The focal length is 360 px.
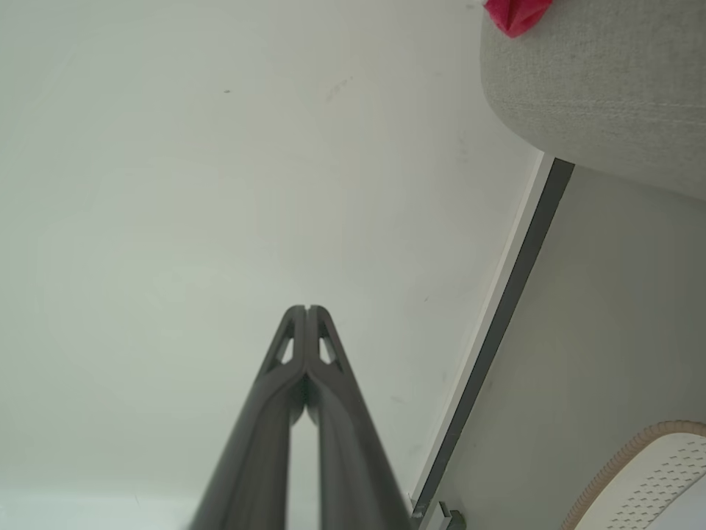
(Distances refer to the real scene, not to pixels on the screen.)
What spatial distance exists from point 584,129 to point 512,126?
0.12m

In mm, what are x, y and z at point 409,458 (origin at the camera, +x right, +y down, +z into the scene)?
(152, 524, 948)

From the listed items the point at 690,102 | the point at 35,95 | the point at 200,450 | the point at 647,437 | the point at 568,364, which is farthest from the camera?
the point at 200,450

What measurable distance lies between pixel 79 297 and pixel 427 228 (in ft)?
2.21

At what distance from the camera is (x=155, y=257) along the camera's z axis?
2.031 ft

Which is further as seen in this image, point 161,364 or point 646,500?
point 161,364

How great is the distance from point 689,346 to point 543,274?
0.909ft

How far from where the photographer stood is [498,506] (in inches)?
29.77

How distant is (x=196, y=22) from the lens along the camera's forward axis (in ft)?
1.62

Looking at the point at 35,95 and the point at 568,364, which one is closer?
the point at 35,95

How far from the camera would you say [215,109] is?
541mm

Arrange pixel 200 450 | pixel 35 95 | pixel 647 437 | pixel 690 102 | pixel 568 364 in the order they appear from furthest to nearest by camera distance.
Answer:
pixel 200 450, pixel 568 364, pixel 35 95, pixel 647 437, pixel 690 102

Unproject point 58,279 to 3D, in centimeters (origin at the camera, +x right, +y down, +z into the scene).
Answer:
(-55.1, 2.4, 60.6)

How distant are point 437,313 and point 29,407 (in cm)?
94.3

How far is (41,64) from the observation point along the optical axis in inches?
18.78

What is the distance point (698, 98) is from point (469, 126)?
466mm

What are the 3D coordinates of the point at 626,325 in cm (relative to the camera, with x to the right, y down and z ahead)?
(39.4, 8.8, 54.6)

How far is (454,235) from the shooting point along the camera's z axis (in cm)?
69.4

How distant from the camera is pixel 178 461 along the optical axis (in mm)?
838

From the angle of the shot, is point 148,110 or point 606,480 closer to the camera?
point 606,480

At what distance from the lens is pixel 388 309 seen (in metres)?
0.74

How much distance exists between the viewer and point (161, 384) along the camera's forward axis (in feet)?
2.41

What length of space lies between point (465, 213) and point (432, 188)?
0.08 meters
